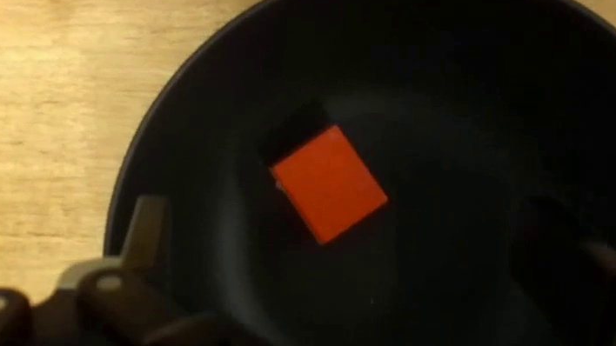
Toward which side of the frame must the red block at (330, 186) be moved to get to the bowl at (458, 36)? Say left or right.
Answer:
right
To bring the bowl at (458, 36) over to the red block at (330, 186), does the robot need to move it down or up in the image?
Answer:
down
